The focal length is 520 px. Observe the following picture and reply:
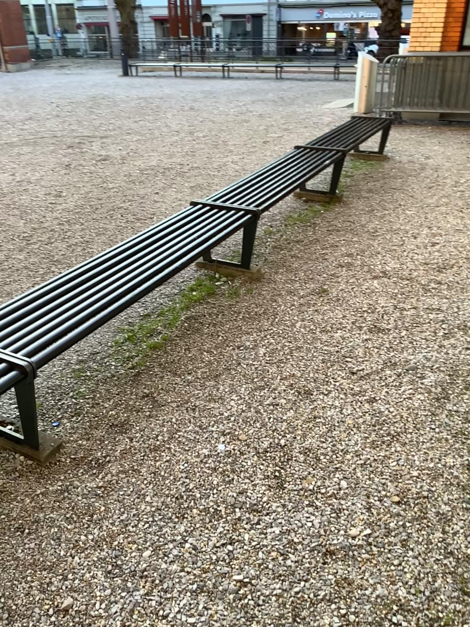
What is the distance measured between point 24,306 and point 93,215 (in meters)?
2.57

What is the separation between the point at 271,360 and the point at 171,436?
0.75 meters

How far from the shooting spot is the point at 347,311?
324 centimetres

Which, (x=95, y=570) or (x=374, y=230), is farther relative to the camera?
(x=374, y=230)

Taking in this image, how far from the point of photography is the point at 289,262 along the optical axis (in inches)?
156

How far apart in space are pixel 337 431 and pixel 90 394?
1.20 meters

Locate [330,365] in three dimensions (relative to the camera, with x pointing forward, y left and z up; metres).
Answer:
(2.73, -0.51, -0.31)

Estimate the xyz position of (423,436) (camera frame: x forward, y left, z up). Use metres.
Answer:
(2.23, -0.82, -0.56)

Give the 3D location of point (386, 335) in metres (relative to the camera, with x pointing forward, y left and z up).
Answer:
(2.98, -0.88, -0.17)

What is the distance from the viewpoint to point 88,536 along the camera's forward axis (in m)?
1.82

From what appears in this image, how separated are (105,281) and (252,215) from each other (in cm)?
133

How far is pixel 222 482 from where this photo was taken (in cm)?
202

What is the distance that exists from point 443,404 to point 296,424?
0.71 metres

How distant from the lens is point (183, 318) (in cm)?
321

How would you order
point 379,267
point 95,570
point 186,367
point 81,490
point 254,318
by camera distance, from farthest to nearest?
1. point 379,267
2. point 254,318
3. point 186,367
4. point 81,490
5. point 95,570

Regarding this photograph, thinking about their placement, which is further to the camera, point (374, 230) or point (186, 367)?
point (374, 230)

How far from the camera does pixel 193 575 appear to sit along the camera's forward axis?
1680 mm

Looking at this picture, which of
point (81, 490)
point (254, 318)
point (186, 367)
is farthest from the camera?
point (254, 318)

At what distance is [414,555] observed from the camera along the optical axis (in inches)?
68.3

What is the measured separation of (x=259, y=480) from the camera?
204 centimetres

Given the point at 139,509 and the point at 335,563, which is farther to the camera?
the point at 139,509

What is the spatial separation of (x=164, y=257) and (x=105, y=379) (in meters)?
0.73

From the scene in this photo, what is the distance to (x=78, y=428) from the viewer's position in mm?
2328
